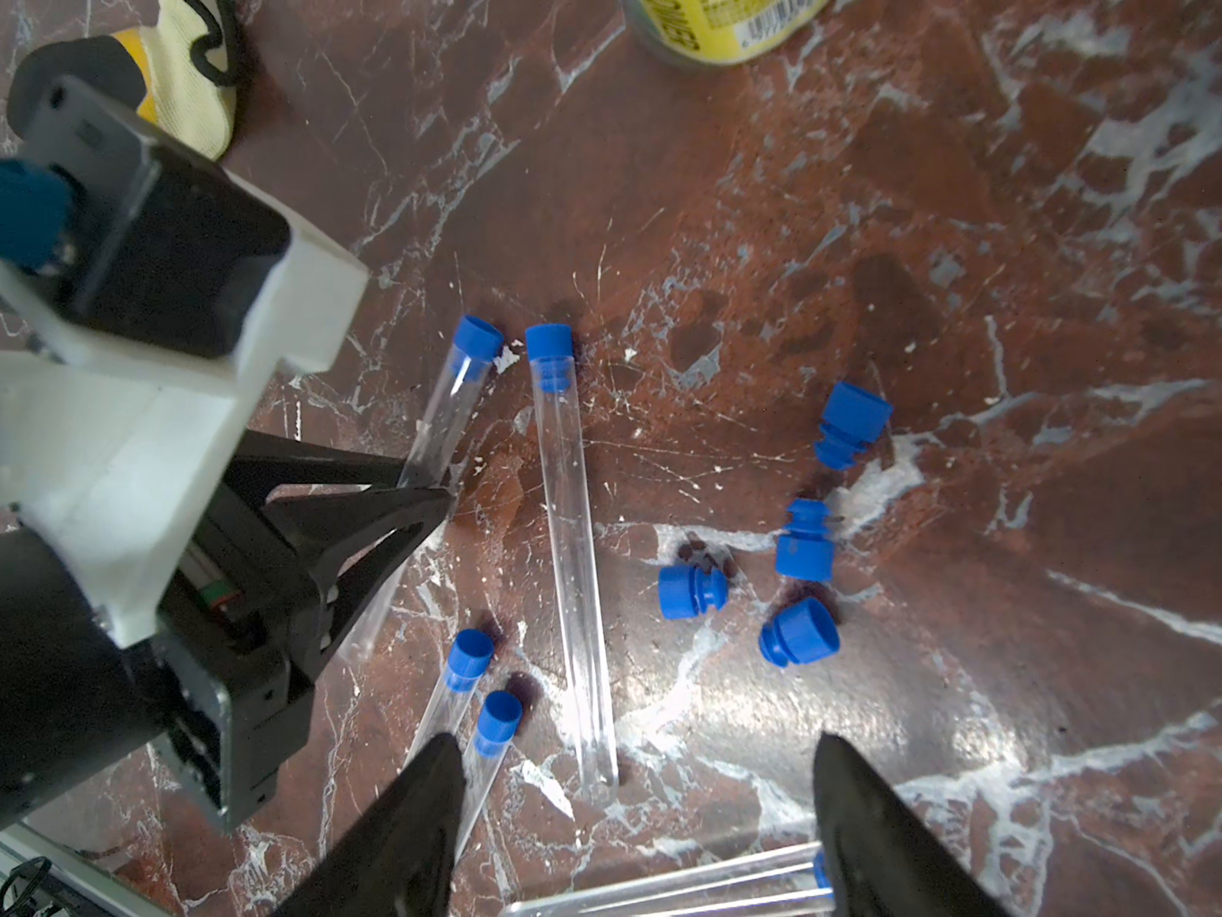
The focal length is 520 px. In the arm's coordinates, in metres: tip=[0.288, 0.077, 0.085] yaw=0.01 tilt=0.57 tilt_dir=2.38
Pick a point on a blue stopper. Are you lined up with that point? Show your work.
Blue stopper: at (800, 638)
Going straight down, the gripper lands at: (739, 609)
Offset right in the picture ≈ 0.021 m
Offset up in the picture ≈ 0.000 m
Picture right, in the arm's axes = (cos(yaw), sin(yaw)) = (cos(0.01), sin(0.01)) = (1.000, 0.010)
Picture up, in the arm's axes = (-sin(yaw), cos(yaw)) = (-0.010, 1.000)
Move = offset right × picture right + offset up × picture up = 0.021 × (1.000, 0.010) + 0.000 × (-0.010, 1.000) = (0.021, 0.000) m
Target = tip + move = (0.288, 0.077) + (0.021, 0.000) = (0.309, 0.077) m
Distance to move = √(0.021² + 0.000²) = 0.021 m
Lined up (within 0.02 m)? 0.021 ≥ 0.02, so no
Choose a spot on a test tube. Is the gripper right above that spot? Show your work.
Test tube: at (551, 341)
Going straight down, the gripper lands at: (739, 609)
Offset right in the picture ≈ -0.062 m
Offset up in the picture ≈ 0.081 m
Picture right, in the arm's axes = (cos(yaw), sin(yaw)) = (cos(0.01), sin(0.01)) = (1.000, 0.010)
Picture up, in the arm's axes = (-sin(yaw), cos(yaw)) = (-0.010, 1.000)
Move = offset right × picture right + offset up × picture up = -0.062 × (1.000, 0.010) + 0.081 × (-0.010, 1.000) = (-0.063, 0.080) m
Target = tip + move = (0.288, 0.077) + (-0.063, 0.080) = (0.225, 0.157) m
Distance to move = √((-0.063)² + 0.080²) = 0.102 m
Lined up (within 0.02 m)? 0.102 ≥ 0.02, so no
